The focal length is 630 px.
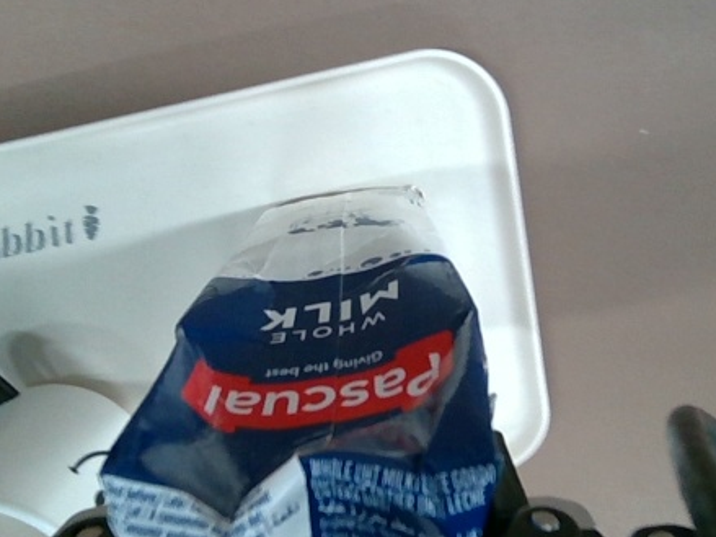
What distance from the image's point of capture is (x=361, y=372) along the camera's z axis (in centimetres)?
12.9

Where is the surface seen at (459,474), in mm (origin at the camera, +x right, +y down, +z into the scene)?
(16, 32, 102)

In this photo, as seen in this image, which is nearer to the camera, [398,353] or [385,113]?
[398,353]

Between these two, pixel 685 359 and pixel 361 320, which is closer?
pixel 361 320

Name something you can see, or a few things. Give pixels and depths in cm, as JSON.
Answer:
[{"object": "milk", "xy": [322, 403], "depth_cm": 12.1}]

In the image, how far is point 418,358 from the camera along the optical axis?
13.2 cm

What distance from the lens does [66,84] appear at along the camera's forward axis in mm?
273

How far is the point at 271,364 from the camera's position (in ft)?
0.45

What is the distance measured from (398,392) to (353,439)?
0.02 m

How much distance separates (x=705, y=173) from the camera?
286 mm

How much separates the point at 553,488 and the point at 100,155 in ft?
0.97

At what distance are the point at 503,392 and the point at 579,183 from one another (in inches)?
4.50

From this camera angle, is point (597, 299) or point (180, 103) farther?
point (597, 299)

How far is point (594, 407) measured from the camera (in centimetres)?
33.7

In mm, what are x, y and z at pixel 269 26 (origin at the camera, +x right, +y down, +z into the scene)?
(-37, -102, 262)

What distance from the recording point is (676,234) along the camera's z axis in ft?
0.98

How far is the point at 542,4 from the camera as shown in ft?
0.84

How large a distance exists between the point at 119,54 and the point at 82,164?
0.171ft
